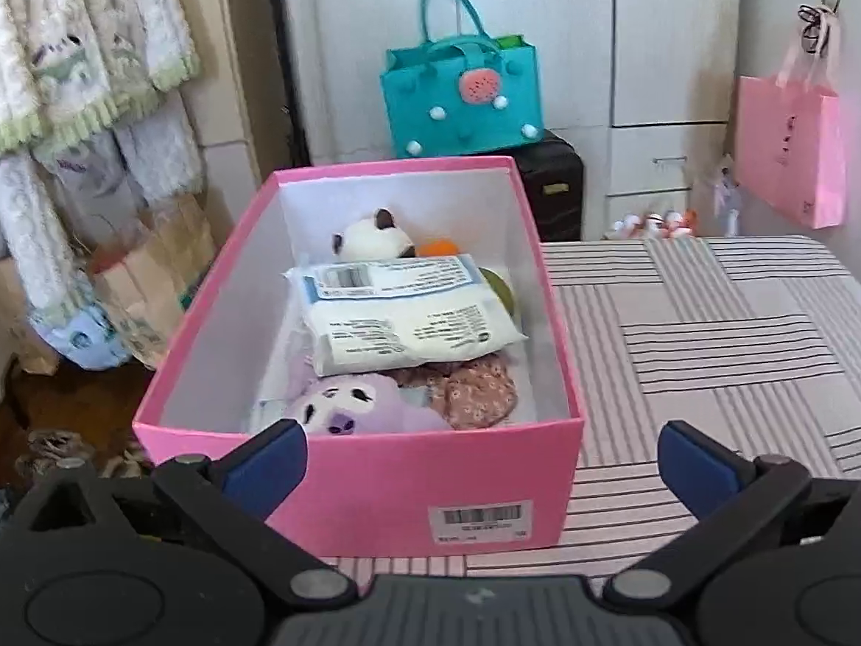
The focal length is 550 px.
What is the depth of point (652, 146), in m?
1.30
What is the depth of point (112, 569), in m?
0.05
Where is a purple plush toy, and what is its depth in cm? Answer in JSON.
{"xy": [345, 407], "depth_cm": 29.7}
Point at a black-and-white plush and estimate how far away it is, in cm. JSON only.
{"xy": [370, 238], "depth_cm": 41.9}
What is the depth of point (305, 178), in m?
0.44
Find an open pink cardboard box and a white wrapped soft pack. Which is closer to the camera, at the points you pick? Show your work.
Open pink cardboard box: pixel (356, 477), depth ≈ 22.3 cm
White wrapped soft pack: pixel (400, 315), depth ≈ 35.3 cm
Comparison: 22.3 < 35.3
Closer to the camera: open pink cardboard box
